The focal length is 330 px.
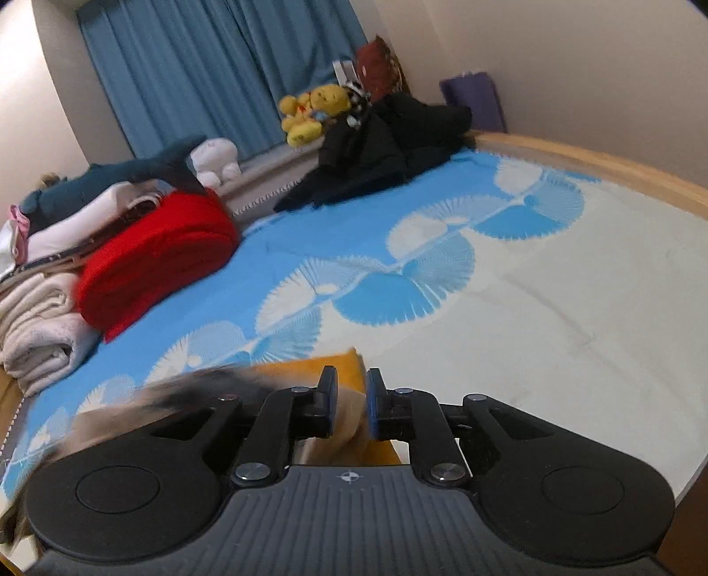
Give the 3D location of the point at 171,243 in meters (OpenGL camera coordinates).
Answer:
(-0.512, 0.153, -0.825)

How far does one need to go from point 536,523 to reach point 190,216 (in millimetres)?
1010

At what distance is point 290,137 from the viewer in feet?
4.30

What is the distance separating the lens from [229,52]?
58.93 inches

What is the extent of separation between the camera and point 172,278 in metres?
0.89

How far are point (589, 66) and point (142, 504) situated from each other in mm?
1202

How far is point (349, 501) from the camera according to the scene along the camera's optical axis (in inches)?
1.94

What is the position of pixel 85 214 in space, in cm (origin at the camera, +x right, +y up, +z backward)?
(-87.2, 27.1, -79.0)

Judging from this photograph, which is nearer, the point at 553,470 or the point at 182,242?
the point at 553,470

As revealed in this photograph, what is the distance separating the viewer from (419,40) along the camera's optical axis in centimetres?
115.4

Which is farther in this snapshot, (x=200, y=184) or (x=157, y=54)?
(x=157, y=54)

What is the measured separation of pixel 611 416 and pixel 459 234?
42.6 cm

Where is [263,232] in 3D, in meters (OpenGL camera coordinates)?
(-0.280, 0.203, -1.002)

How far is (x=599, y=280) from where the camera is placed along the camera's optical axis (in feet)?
1.20

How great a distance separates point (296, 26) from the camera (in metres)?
1.53

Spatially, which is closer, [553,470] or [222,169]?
[553,470]

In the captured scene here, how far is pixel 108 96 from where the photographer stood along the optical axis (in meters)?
1.34

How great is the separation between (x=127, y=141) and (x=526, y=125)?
7.119 ft

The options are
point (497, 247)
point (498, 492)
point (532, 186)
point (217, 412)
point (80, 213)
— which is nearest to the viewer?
point (498, 492)

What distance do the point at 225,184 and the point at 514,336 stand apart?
4.324 feet

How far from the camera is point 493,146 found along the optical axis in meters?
0.81

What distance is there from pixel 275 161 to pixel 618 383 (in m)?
1.40

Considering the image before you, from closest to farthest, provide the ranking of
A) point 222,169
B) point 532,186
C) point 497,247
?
point 497,247
point 532,186
point 222,169
